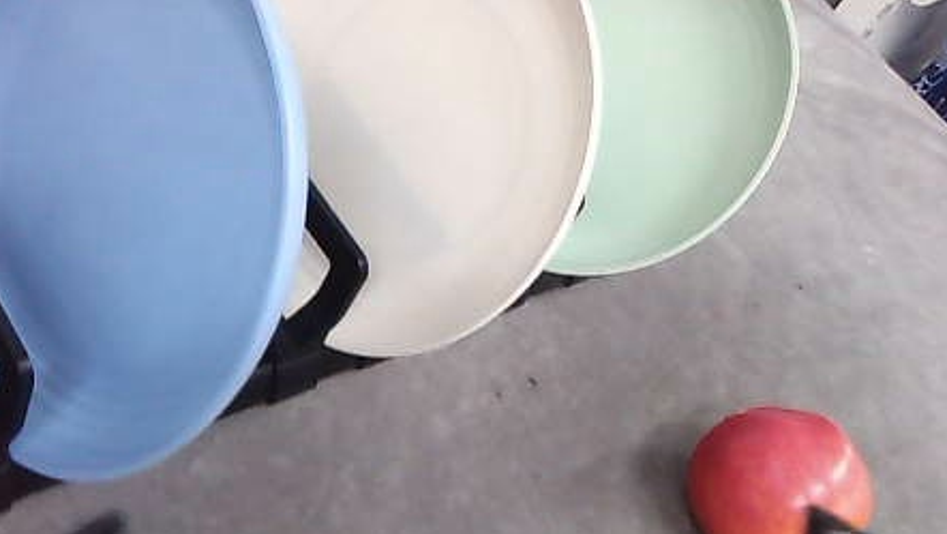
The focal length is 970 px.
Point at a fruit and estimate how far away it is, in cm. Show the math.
Location: (780, 485)
Edges: (703, 532), (850, 436)
Size in pixels = √((850 - 703)² + (532 - 436)²) = 176 px
Physical size ≈ 8.2 cm
Distance from the camera = focal length · physical size / size in pixels = 970 · 8.2 / 176 = 45.2 cm
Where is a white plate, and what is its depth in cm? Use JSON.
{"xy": [440, 114], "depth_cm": 42.7}
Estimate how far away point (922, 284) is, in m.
0.727
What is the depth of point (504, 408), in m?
0.479
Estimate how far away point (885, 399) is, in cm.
61.8
